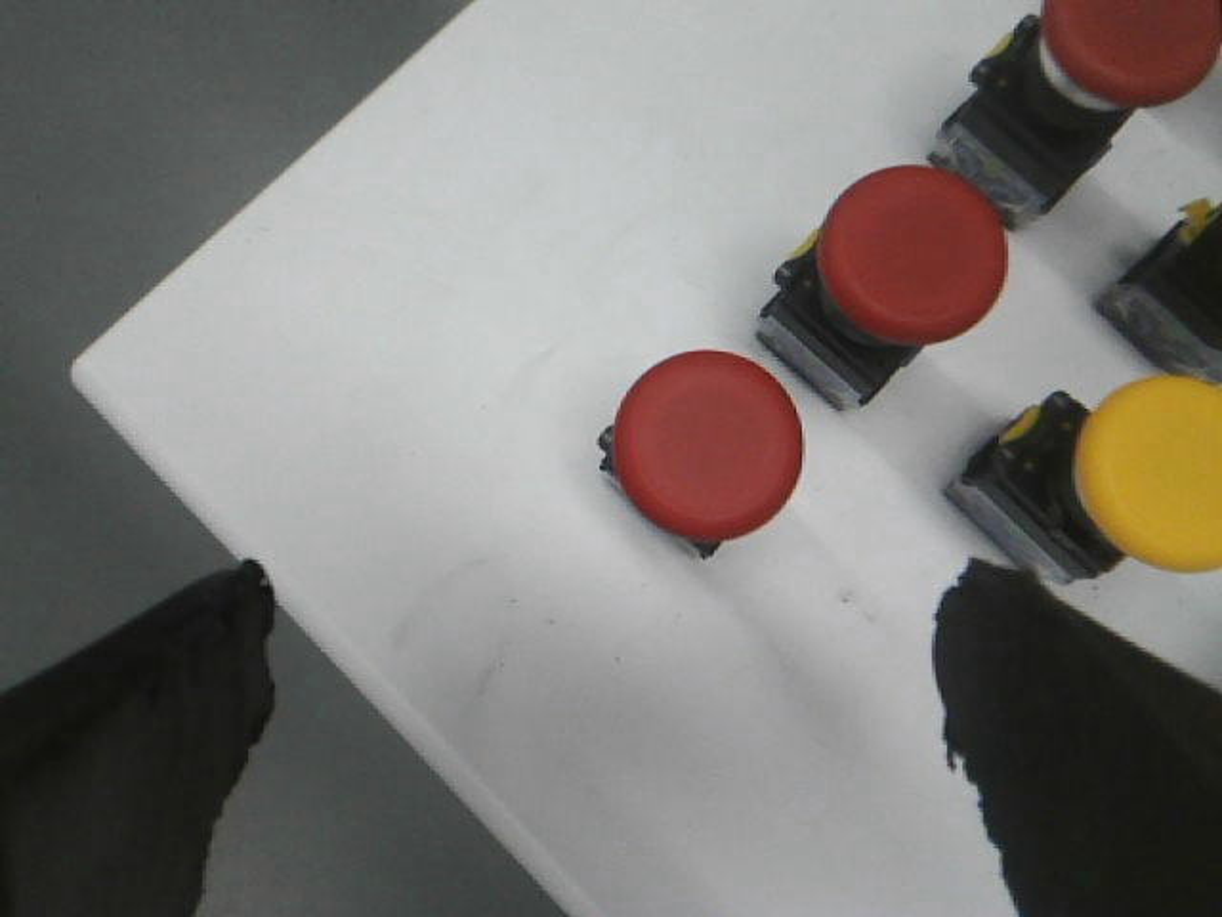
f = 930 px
Q: Give your best guess for how wide the red button @ (707, 425) is. Measure in mm.
A: 38
Q: What's the camera's distance to the yellow button @ (1148, 467) (mm)?
A: 183
